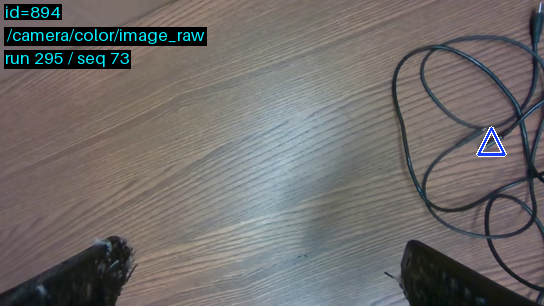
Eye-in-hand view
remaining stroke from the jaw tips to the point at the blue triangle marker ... 0.276 m
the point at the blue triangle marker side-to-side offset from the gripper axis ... 0.303 m to the right
